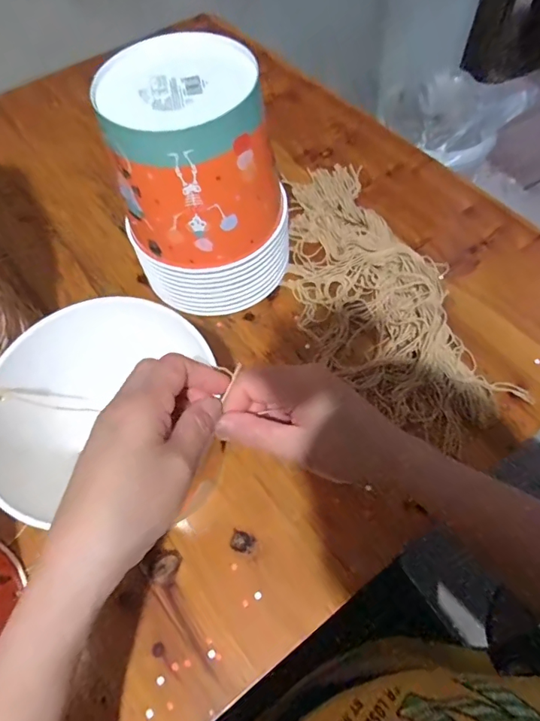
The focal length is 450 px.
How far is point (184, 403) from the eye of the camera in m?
0.283

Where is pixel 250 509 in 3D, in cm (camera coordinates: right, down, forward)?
(-1.7, 13.0, 39.3)

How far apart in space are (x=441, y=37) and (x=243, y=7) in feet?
1.871

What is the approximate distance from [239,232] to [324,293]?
0.130 metres

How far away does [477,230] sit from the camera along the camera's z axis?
53.3cm

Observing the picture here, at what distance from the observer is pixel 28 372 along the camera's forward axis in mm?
325

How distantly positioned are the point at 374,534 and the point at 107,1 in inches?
34.47

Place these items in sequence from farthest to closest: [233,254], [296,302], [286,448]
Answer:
1. [296,302]
2. [233,254]
3. [286,448]

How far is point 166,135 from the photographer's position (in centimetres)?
32.6

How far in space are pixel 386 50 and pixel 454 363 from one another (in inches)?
43.68

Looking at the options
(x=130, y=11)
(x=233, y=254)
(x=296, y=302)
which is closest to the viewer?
(x=233, y=254)

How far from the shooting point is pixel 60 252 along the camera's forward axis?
21.38 inches

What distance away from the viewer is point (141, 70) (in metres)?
0.368

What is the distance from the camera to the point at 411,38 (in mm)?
1142

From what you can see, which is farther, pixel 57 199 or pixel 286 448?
pixel 57 199

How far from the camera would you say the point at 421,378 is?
429 millimetres

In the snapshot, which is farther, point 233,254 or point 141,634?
point 233,254

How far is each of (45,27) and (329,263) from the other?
606mm

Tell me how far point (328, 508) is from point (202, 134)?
1.033 ft

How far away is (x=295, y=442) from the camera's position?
0.906ft

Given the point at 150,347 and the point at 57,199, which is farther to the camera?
the point at 57,199

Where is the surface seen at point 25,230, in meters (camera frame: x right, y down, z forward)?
(-0.302, -0.160, 0.556)

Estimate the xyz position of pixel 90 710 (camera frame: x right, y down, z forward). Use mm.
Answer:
(-132, 258, 331)
